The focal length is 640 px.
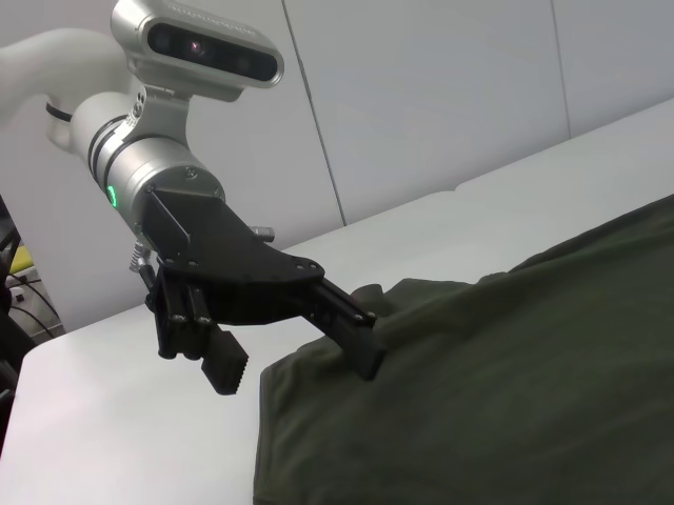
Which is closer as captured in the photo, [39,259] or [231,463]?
[231,463]

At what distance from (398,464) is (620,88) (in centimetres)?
83.0

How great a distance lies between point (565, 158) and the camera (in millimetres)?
914

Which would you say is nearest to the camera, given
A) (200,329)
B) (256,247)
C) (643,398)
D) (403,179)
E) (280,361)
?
(200,329)

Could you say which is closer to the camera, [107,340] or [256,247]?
[256,247]

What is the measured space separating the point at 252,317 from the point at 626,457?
8.89 inches

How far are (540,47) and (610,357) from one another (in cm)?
62.8

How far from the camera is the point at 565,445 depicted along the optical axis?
38.3cm

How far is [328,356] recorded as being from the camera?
1.744 feet

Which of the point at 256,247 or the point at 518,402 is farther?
the point at 518,402

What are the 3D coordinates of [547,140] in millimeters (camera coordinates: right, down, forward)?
(318, -178, 999)

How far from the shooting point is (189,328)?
26.4cm

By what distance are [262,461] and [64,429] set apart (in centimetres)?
23.6

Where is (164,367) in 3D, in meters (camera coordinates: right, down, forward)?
(-0.178, 0.113, 0.641)

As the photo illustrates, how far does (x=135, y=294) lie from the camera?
85.6 centimetres

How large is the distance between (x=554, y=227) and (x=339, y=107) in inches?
13.14

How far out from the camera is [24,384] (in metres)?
0.693

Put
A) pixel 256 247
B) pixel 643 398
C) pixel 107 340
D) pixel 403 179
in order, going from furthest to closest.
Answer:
pixel 403 179 → pixel 107 340 → pixel 643 398 → pixel 256 247

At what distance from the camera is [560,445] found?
1.258ft

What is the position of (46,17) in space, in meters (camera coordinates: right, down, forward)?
(-0.328, -0.263, 0.714)

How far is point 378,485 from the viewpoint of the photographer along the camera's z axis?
39.5 cm

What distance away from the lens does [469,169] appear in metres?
0.966

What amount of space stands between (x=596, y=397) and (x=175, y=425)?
329mm
